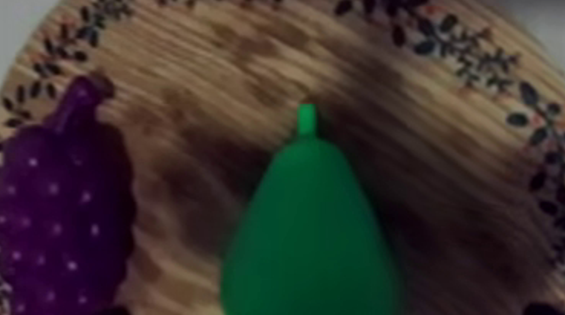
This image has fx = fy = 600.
Prompt: In this picture, how far from the camera is the round wooden board near <478, 199>? Roughly is fine. Say it as you would aloud.
Response: Twenty centimetres.

Prompt: Locate the green pear with one point.
Response: <310, 260>

